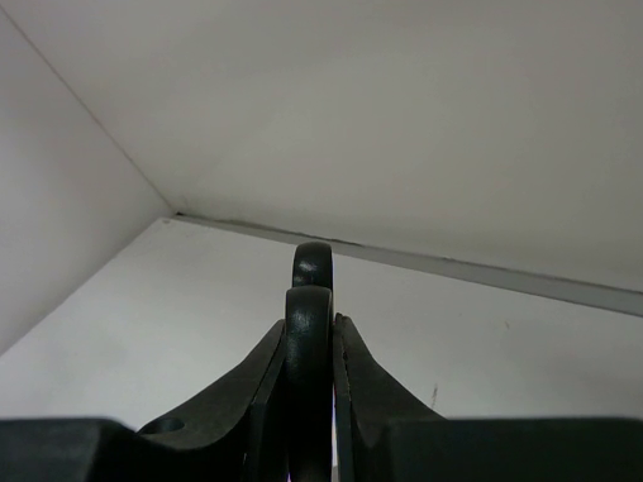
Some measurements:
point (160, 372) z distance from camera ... 614 millimeters
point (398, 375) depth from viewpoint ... 422 millimeters
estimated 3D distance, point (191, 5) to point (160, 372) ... 416 millimeters
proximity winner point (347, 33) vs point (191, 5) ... point (347, 33)
